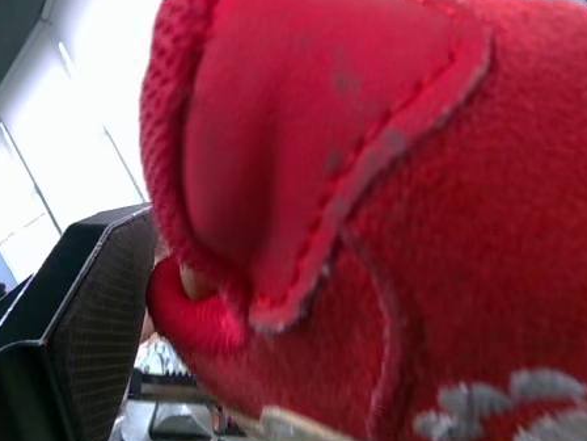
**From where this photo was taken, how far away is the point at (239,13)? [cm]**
6.0 centimetres

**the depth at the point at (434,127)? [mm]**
56 millimetres

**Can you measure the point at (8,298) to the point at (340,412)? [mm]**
46 millimetres

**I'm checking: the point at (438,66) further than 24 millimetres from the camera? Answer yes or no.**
yes

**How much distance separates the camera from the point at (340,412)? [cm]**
6.2 centimetres

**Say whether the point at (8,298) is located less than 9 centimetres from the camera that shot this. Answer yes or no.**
yes

